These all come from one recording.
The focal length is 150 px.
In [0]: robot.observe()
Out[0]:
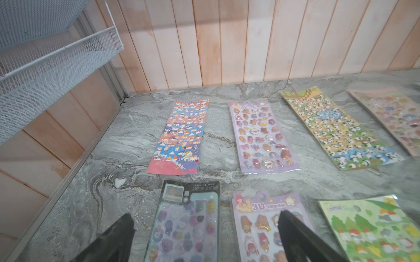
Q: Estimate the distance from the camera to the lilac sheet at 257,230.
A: Approximately 19.0 centimeters.
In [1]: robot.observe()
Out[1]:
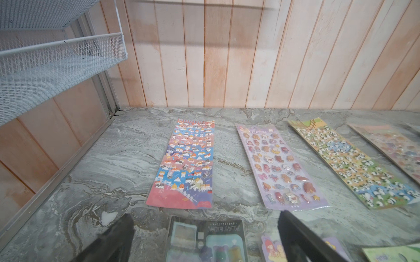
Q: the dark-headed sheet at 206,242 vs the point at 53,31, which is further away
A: The point at 53,31.
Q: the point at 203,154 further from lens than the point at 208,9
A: No.
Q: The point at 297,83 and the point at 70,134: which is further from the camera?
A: The point at 297,83.
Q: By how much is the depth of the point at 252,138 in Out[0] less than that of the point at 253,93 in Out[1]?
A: 15.9 centimeters.
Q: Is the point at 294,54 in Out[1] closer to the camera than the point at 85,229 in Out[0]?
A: No.
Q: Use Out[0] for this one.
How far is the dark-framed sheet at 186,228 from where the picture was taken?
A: Approximately 19.8 centimeters.
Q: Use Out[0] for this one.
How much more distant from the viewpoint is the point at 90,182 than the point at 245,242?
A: Approximately 8.1 centimeters.
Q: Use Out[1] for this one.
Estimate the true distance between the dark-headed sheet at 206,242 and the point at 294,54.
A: Approximately 45.8 centimeters.
